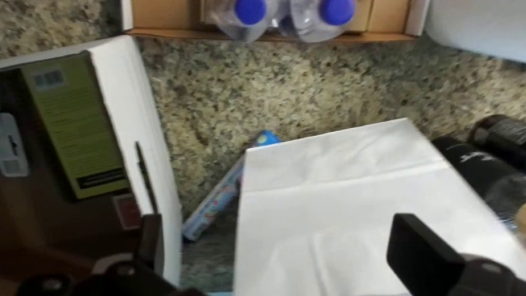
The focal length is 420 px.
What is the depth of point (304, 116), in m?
0.653
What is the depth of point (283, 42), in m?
0.606
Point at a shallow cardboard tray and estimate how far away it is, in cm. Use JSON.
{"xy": [170, 11], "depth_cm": 58.2}
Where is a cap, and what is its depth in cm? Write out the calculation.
Pixel: (250, 7)
Endpoints: (234, 8), (266, 8)
Size in the image = 266 − 234 = 32 px
Physical size ≈ 3.0 cm
Depth = focal length × physical size ÷ size in the image = 420 × 3.0 ÷ 32 = 39.4 cm
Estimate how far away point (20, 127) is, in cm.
63.9
